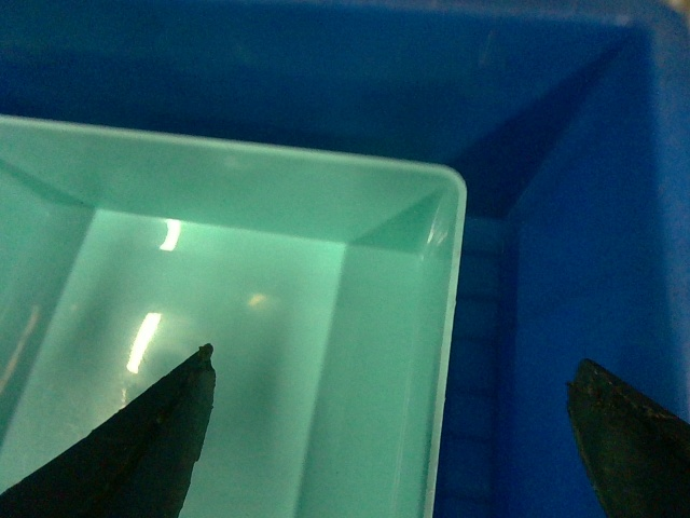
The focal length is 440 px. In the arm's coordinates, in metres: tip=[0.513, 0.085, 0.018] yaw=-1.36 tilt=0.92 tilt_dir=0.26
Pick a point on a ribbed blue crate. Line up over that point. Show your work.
Ribbed blue crate: pixel (554, 101)
Spot straight below the gripper: (386, 414)
Offset right in the picture: about 0.077 m
Offset up in the picture: about 0.126 m
Picture right, in the arm's axes = (cos(yaw), sin(yaw)) = (cos(-1.36), sin(-1.36)) = (0.209, -0.978)
Picture up, in the arm's axes = (-sin(yaw), cos(yaw)) = (0.978, 0.209)
Move = offset right * picture right + offset up * picture up = 0.077 * (0.209, -0.978) + 0.126 * (0.978, 0.209) = (0.139, -0.049) m
New position = tip + move = (0.513, 0.085) + (0.139, -0.049) = (0.652, 0.036) m
Distance to move = sqrt(0.139^2 + (-0.049)^2) = 0.147 m
Lined up before the move (within 0.02 m)? 0.147 >= 0.02, so no
